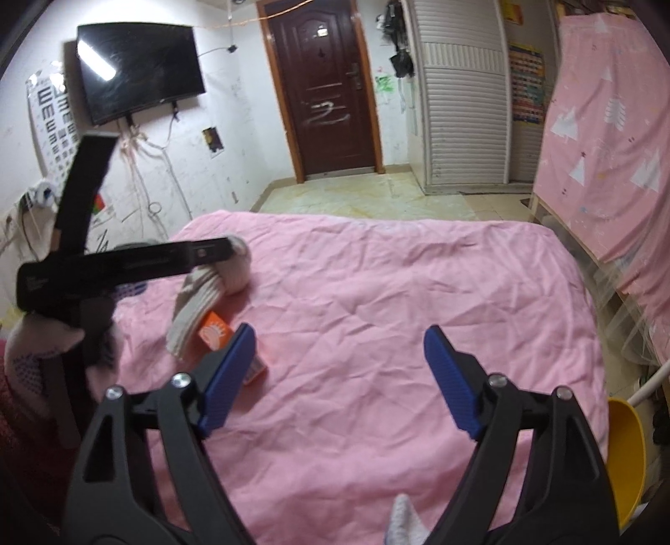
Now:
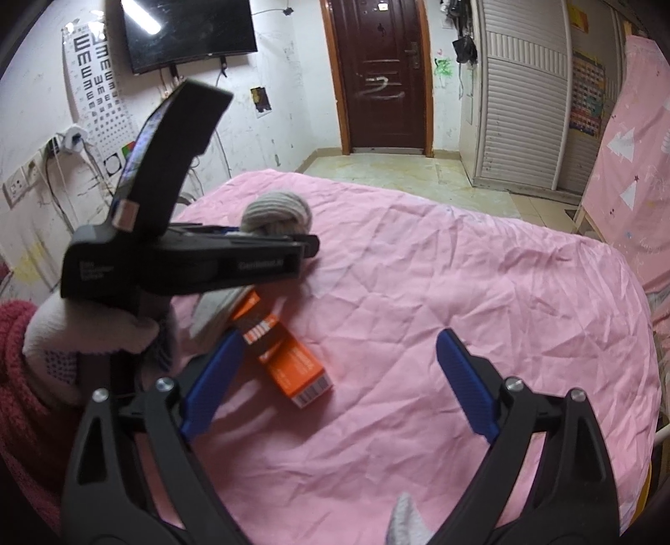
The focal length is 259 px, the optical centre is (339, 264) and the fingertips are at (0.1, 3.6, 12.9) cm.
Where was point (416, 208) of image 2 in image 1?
[334, 227]
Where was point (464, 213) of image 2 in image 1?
[375, 223]
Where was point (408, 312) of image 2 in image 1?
[322, 308]
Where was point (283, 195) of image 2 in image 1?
[226, 234]
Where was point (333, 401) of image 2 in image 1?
[269, 379]
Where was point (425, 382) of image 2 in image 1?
[333, 356]
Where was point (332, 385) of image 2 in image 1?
[266, 367]
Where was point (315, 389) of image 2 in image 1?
[253, 370]
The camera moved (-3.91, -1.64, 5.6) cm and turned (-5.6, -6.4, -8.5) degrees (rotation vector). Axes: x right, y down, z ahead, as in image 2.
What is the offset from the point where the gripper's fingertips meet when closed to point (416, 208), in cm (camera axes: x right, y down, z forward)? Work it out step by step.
Match in image 1: (334, 227)
Lens distortion: too large to triangulate
Estimated depth ≈ 23.9 cm
Right of the camera ≈ 7.5 cm
Down from the camera ≈ -5.4 cm
Offset = (right, down, depth) - fingertips = (7.5, -5.4, 23.9) - (0.1, 3.6, 12.9) = (7.4, -9.0, 11.0) cm
Would closing now pinch that exact spot? no
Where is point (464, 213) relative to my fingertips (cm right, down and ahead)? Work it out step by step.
Match in image 1: (375, 223)
Lens distortion: too large to triangulate
Estimated depth ≈ 22.9 cm
Right of the camera ≈ 12.2 cm
Down from the camera ≈ -5.0 cm
Offset = (right, down, depth) - fingertips = (12.2, -5.0, 22.9) - (0.1, 3.6, 12.9) = (12.1, -8.6, 10.0) cm
Would closing now pinch that exact spot? no
